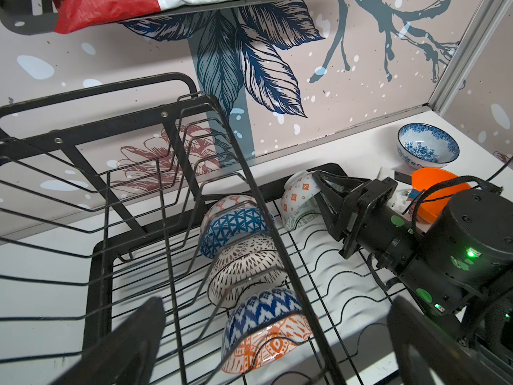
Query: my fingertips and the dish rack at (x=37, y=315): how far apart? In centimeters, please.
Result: 44.6 centimetres.
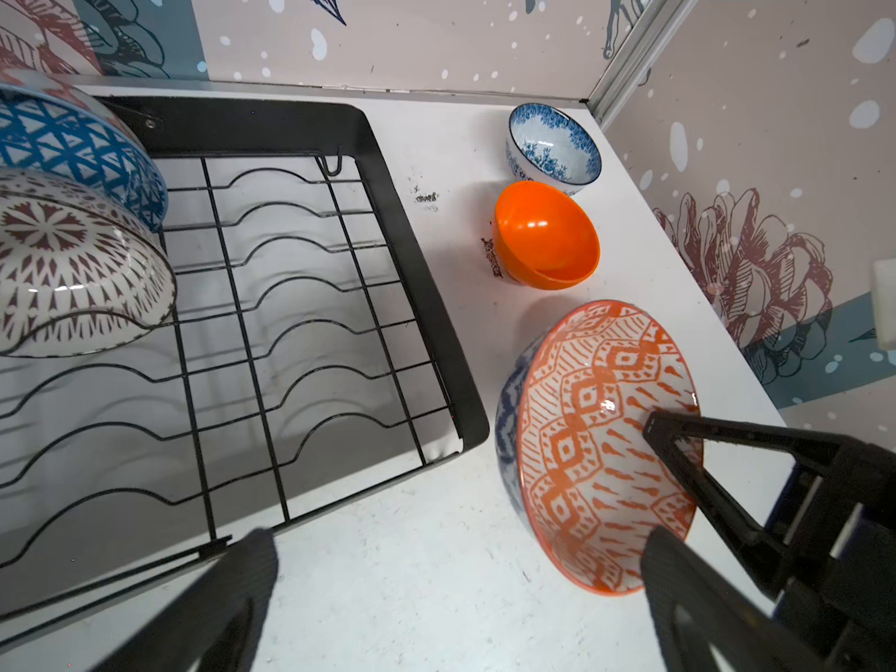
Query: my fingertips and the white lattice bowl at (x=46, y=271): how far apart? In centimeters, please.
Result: 29.6 centimetres.
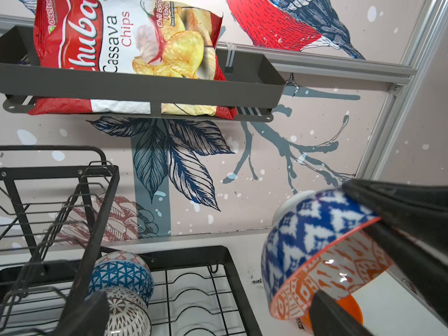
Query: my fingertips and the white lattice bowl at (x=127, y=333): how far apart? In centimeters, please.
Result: 32.1 centimetres.
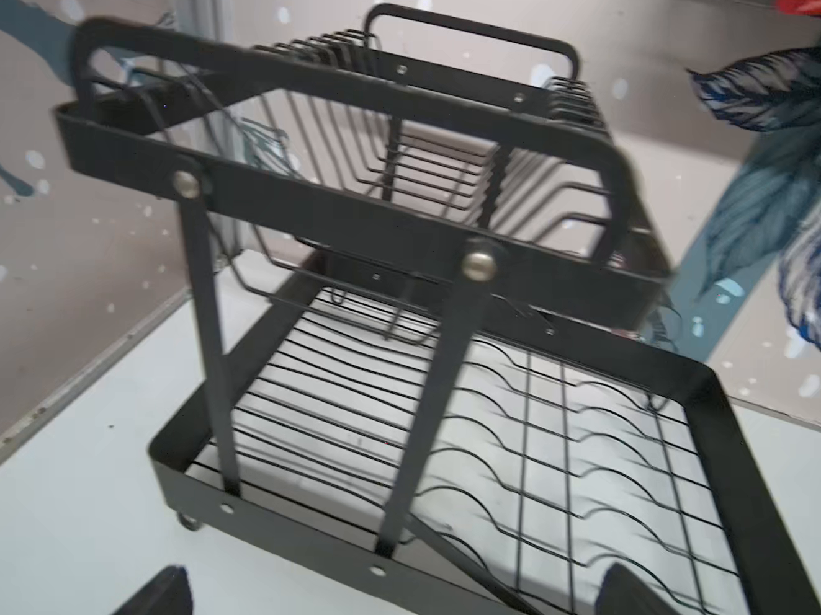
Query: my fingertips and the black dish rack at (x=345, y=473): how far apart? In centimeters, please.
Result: 25.1 centimetres.
